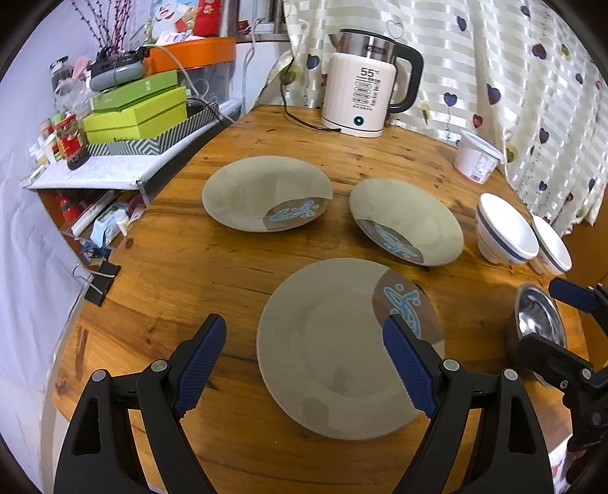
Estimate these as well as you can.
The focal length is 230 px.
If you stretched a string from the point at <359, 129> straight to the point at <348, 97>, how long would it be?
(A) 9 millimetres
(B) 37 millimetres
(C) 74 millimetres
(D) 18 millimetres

C

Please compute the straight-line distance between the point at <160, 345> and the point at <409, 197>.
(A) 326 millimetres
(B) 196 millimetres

A

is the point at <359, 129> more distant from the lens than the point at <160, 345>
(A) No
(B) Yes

B

